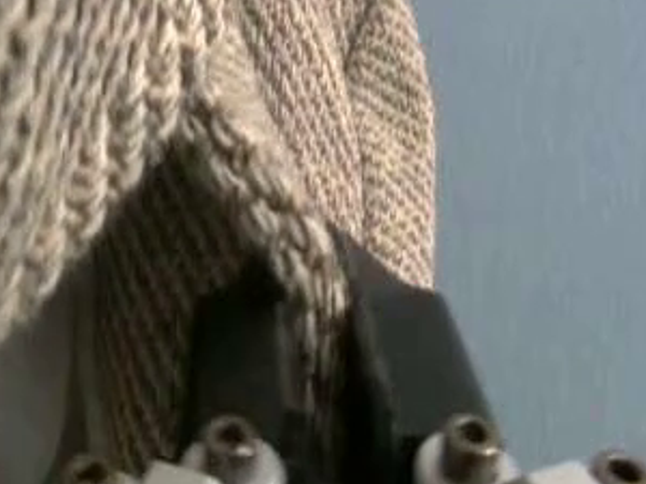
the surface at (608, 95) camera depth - 19 in
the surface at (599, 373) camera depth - 18 in
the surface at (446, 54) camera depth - 20 in
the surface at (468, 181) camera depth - 19 in
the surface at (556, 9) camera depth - 20 in
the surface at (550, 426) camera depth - 17 in
